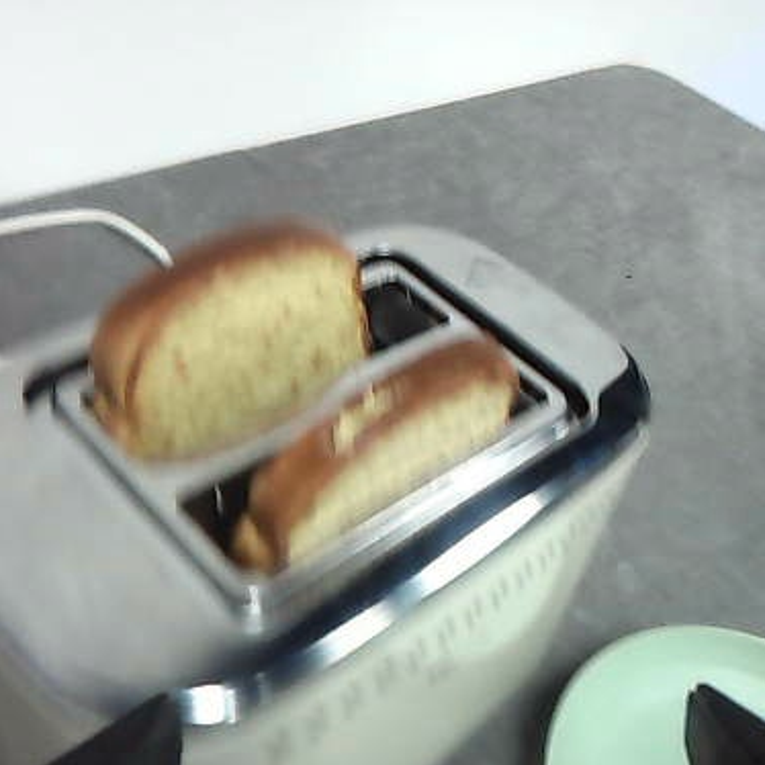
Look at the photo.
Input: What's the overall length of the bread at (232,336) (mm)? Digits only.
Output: 103
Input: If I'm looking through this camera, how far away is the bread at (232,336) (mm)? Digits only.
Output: 307
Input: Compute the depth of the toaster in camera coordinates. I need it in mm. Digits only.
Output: 265
